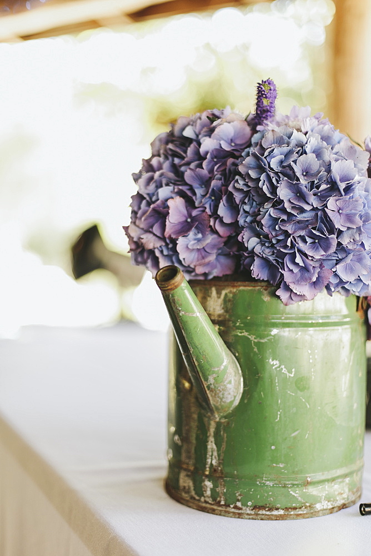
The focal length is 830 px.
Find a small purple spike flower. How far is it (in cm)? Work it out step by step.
Location: (265, 101)
Opposite edges: (262, 124), (269, 79)
Apparent span = sqrt((269 - 262)^2 + (124 - 79)^2) = 46 px
Physical span: about 4.9 cm
Depth = focal length * physical span / apparent span = 830 * 4.9 / 46 = 88.4 cm
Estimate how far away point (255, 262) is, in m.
0.849
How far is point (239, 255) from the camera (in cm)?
88.3
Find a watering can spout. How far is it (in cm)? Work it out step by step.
Location: (201, 346)
Opposite edges: (165, 266), (230, 411)
Apparent span = sqrt((230 - 165)^2 + (411 - 266)^2) = 159 px
Physical span: about 16.3 cm
Depth = focal length * physical span / apparent span = 830 * 16.3 / 159 = 85.1 cm
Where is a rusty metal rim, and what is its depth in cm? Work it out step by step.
Location: (259, 512)
Opposite edges: (168, 494), (354, 504)
Apparent span = sqrt((354 - 168)^2 + (504 - 494)^2) = 186 px
Physical span: about 20.0 cm
Depth = focal length * physical span / apparent span = 830 * 20.0 / 186 = 89.2 cm
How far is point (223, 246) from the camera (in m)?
0.876
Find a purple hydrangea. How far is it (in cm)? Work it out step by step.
Location: (191, 195)
Opposite edges: (173, 262), (212, 110)
Apparent span = sqrt((212 - 173)^2 + (262 - 110)^2) = 157 px
Physical span: about 16.7 cm
Depth = focal length * physical span / apparent span = 830 * 16.7 / 157 = 88.3 cm
